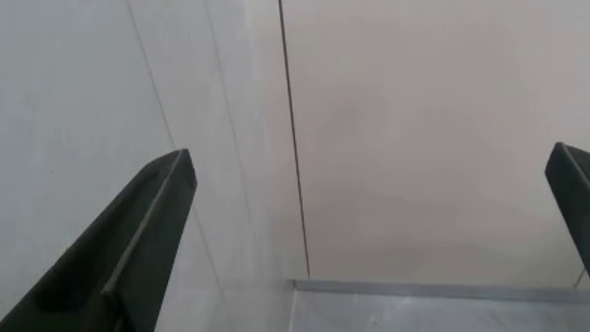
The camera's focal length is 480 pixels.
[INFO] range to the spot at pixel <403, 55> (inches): 20.3
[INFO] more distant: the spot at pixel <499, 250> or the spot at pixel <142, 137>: spot at pixel <499, 250>
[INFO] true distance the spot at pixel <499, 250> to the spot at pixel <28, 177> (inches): 25.6
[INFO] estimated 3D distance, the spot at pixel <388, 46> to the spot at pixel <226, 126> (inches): 7.5
